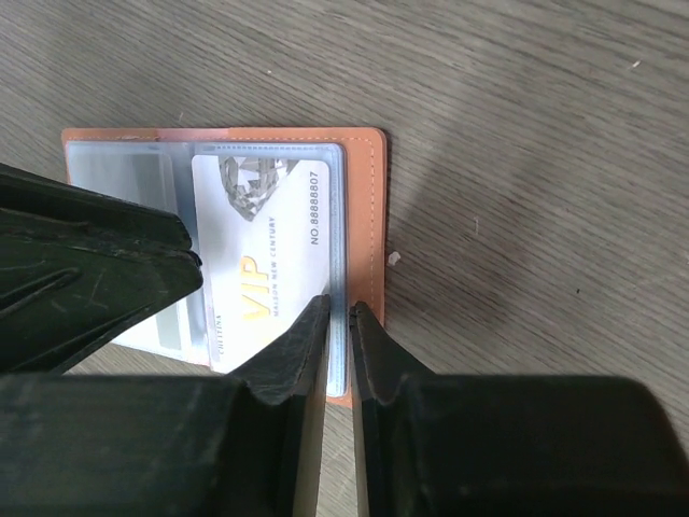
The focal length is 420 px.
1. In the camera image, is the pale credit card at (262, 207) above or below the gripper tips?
Above
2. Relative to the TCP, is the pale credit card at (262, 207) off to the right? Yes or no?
No
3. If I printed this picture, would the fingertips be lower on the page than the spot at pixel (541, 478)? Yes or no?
No
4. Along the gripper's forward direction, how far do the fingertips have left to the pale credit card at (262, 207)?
3cm
